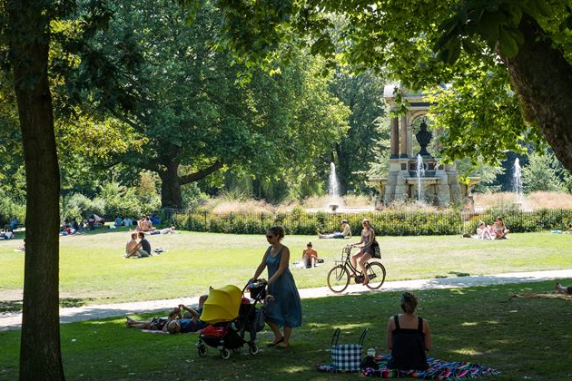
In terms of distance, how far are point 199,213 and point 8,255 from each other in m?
14.0

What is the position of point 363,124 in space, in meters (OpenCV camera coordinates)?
(6.88, -5.83, 76.14)

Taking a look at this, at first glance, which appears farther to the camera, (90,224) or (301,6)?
(90,224)

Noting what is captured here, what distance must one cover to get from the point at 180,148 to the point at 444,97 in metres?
32.1

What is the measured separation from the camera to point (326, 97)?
59.0 m

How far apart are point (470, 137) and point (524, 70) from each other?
11.9 m

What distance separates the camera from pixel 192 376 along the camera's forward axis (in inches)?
394

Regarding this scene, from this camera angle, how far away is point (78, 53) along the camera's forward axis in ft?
31.7

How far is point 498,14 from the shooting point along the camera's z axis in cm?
514

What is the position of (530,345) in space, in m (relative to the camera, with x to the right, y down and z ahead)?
(3.22, 2.04, 11.31)

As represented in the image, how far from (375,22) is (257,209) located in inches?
1069

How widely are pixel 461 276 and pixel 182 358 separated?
13.7 meters

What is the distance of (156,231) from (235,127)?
9.06 m

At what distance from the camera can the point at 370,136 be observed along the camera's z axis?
251 feet

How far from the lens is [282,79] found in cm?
5164

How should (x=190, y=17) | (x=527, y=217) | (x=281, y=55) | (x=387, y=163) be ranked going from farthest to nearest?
1. (x=387, y=163)
2. (x=527, y=217)
3. (x=281, y=55)
4. (x=190, y=17)

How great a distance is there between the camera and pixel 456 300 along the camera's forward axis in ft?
56.6

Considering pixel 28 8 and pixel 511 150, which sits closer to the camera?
pixel 28 8

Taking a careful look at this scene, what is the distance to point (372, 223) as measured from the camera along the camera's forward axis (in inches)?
1541

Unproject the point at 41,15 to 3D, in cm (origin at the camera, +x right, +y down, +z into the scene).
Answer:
(-243, -174, 856)

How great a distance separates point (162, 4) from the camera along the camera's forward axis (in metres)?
48.0

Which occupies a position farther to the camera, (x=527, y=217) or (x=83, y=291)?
(x=527, y=217)

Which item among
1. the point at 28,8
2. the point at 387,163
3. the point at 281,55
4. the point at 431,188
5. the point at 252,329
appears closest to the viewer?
the point at 28,8
